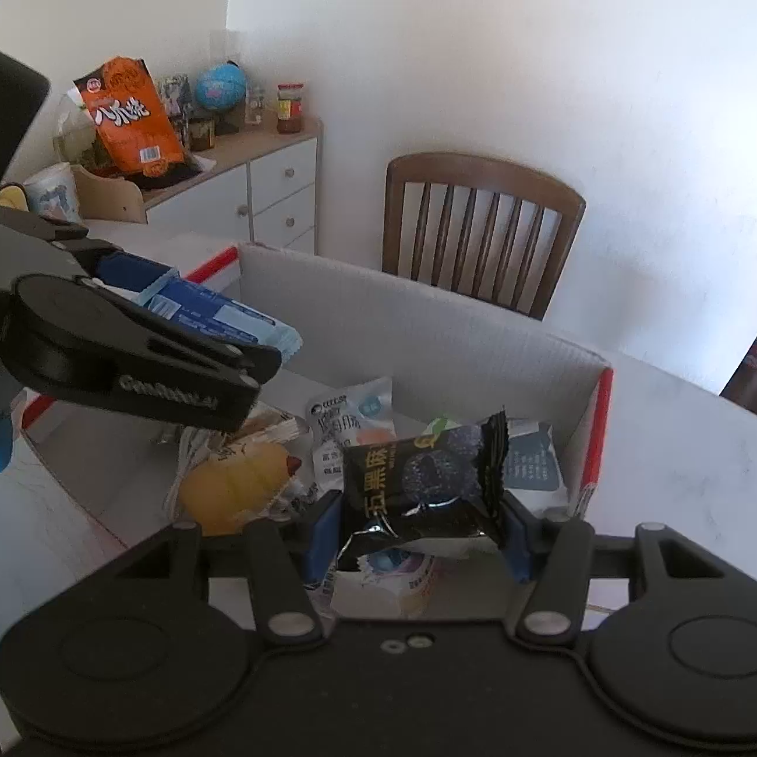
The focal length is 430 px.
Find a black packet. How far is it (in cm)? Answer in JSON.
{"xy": [435, 484], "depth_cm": 12.6}
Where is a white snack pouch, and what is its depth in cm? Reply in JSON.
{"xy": [350, 416], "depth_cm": 29.7}
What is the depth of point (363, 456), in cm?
14.1
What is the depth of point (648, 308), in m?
1.013
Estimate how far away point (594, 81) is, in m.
0.695
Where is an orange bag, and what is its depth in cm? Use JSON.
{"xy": [121, 98], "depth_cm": 41.9}
